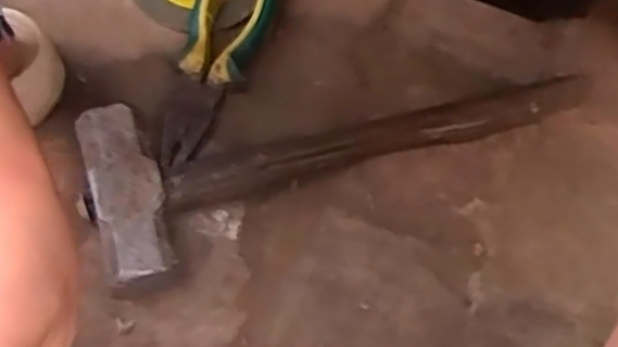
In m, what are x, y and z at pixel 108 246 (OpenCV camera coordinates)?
(-0.110, 0.040, 0.408)

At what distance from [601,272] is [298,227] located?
18.8 cm

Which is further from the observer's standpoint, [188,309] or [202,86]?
[202,86]

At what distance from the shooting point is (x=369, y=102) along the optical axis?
508 millimetres

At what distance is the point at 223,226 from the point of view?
0.462m

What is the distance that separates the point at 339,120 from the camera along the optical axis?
495 mm

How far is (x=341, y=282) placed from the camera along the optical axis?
448 mm

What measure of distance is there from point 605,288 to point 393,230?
13.3cm

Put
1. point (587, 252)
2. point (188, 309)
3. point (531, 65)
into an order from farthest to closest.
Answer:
point (531, 65)
point (587, 252)
point (188, 309)

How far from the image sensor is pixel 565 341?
0.445 meters

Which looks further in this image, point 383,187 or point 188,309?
point 383,187

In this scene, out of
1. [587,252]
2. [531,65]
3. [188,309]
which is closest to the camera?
[188,309]

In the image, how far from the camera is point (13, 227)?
0.950 feet

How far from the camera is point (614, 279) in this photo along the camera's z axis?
47.1 cm

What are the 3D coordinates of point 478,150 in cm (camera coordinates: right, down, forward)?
(11.0, -1.5, 49.7)

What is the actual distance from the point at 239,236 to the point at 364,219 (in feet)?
0.255

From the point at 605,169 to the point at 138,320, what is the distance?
313mm

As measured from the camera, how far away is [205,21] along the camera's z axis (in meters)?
0.508

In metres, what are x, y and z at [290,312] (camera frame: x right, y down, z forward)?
(-0.011, 0.082, 0.443)

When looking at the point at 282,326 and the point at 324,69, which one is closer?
the point at 282,326

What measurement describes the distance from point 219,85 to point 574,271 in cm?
25.0

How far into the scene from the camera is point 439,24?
1.763 feet

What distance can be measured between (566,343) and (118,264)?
0.259 meters
